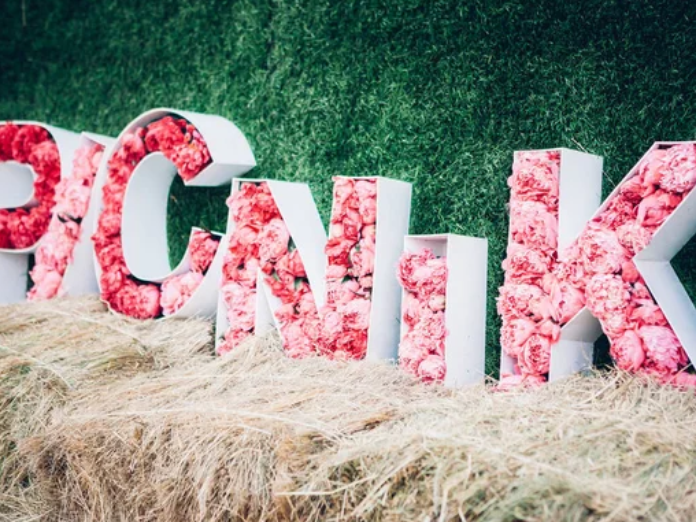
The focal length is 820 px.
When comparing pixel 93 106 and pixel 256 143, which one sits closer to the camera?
pixel 256 143

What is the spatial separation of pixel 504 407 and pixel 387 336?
84cm

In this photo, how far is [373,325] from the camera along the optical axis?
276cm

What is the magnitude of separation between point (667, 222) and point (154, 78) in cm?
277

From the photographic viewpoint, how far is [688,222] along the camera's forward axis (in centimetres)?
217

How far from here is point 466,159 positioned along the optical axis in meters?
2.82

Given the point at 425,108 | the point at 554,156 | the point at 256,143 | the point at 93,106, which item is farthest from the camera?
the point at 93,106

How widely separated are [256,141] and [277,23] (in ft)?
1.65

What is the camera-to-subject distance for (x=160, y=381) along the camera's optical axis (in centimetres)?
267

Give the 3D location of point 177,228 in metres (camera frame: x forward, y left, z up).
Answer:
(3.86, 0.80, 0.15)

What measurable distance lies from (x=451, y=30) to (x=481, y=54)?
0.16 m

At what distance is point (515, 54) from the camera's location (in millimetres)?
2692

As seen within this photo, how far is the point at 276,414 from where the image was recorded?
219 centimetres

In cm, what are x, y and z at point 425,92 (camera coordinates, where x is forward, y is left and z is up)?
(293, -28, 60)

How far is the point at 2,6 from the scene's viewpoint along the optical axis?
16.4ft

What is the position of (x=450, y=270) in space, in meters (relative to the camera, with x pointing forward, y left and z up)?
(2.56, -0.32, -0.03)

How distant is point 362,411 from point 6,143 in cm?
289

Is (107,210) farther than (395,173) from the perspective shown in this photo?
Yes

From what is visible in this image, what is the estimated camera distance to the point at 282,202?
3083 mm

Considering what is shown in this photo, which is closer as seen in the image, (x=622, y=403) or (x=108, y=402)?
(x=622, y=403)

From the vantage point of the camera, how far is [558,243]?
242cm

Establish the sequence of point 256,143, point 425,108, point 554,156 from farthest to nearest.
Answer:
point 256,143 → point 425,108 → point 554,156

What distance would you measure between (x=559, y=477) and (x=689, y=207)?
912 mm
